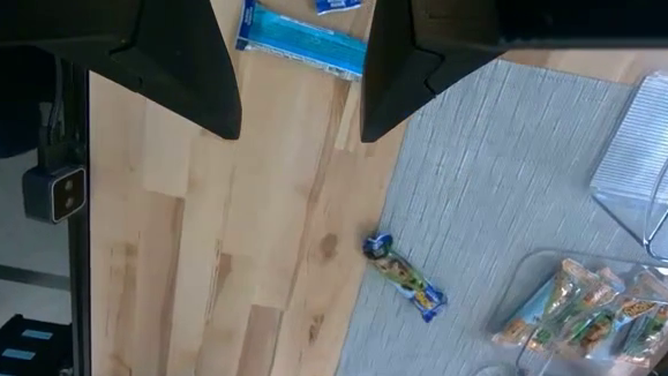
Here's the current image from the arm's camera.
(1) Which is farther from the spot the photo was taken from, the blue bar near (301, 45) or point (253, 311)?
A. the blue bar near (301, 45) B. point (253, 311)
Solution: B. point (253, 311)
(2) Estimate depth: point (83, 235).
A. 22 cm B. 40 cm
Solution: B. 40 cm
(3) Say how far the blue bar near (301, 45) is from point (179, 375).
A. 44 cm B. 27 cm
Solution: A. 44 cm
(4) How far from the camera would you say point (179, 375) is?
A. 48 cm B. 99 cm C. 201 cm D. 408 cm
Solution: A. 48 cm
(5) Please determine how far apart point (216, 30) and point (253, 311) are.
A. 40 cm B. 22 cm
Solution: A. 40 cm
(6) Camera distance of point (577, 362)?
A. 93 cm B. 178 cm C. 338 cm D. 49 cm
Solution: D. 49 cm
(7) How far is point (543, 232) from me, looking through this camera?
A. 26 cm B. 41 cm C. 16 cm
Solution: B. 41 cm
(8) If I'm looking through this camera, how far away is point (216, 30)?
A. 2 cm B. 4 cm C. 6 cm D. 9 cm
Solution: D. 9 cm
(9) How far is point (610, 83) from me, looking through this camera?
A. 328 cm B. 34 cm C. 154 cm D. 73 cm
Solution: B. 34 cm
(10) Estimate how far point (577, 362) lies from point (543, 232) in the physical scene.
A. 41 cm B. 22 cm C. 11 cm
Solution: B. 22 cm
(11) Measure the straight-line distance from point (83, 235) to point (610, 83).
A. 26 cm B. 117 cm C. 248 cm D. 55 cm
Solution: D. 55 cm
